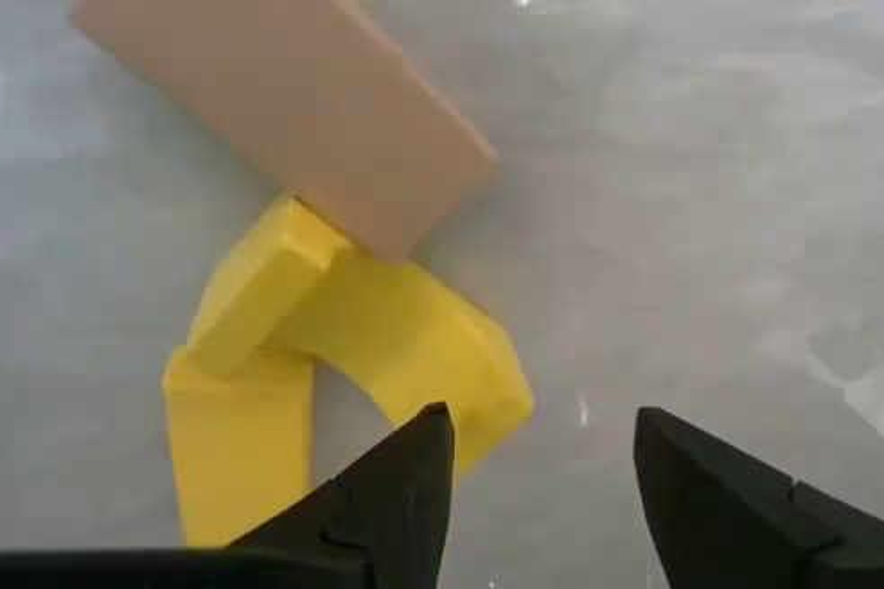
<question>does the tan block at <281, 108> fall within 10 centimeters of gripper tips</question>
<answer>yes</answer>
